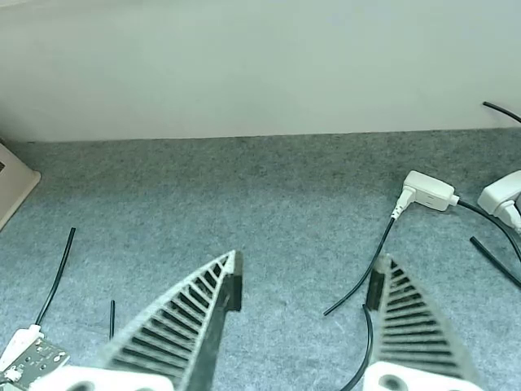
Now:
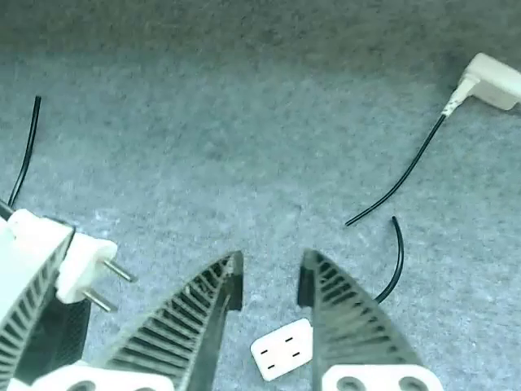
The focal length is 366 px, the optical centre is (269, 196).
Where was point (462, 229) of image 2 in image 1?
hidden
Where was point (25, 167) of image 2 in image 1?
[55, 288]
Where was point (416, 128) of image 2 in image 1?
[374, 230]
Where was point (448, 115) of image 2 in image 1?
[396, 218]
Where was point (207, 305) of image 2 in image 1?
on the gripper
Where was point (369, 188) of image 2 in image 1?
[341, 282]
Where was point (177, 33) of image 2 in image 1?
[186, 173]
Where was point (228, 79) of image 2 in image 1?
[224, 204]
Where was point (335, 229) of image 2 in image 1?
[316, 320]
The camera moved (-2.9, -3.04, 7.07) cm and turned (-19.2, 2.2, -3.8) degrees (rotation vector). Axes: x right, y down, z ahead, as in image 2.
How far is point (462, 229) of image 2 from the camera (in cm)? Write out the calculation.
Same point in image 1: hidden, so can't triangulate
Depth by eye ~ 29.8 cm
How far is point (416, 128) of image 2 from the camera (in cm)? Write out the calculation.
Same point in image 1: (374, 230)
Lens distortion: small
With the camera's turn undone = (374, 230) rotated by (19.2, -2.2, 3.8) degrees = (363, 112)
Parallax in x = 363 - 416 = -53 px
Pixels from centre = 363 - 269 = 94 px
Depth = (focal length * move right - pixels from centre * move ahead) / parallax = (366 * (-2.9) - 94 * 7.07) / (-53) = (-1061.4 - 664.58) / (-53) = -1725.98 / (-53) = 32.6 cm
